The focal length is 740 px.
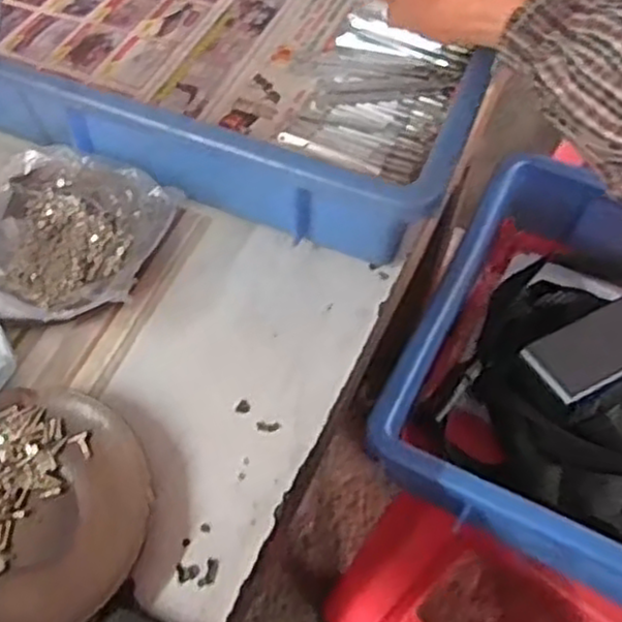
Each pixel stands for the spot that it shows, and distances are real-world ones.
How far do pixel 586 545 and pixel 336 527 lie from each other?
56.0 cm

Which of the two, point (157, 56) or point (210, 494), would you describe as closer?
point (210, 494)

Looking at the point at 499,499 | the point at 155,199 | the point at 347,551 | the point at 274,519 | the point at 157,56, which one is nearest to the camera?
the point at 274,519

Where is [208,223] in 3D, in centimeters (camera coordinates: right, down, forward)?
(-6.3, -5.3, 44.3)

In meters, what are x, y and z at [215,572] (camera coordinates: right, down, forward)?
(-0.044, 0.114, 0.336)

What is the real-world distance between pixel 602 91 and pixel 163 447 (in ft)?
0.856

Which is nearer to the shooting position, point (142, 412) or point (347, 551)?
point (142, 412)

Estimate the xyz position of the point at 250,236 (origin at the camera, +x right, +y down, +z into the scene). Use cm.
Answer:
(-3.7, -4.6, 44.2)

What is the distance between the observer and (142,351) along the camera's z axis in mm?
396

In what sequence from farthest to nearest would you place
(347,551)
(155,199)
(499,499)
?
(347,551) > (499,499) > (155,199)

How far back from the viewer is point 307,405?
385 millimetres

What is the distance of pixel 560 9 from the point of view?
1.202 ft

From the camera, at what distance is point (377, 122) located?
488 mm

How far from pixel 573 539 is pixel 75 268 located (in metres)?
0.317

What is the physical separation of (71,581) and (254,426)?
11.0cm

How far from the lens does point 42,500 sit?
33.9 cm

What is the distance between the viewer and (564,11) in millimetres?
366

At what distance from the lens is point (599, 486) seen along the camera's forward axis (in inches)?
19.73

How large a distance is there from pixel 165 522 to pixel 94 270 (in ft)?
0.480

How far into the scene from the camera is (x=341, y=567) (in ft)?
3.177

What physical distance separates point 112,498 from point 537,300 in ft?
1.269

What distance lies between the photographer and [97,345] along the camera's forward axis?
0.398 meters

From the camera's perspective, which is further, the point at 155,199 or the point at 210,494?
the point at 155,199
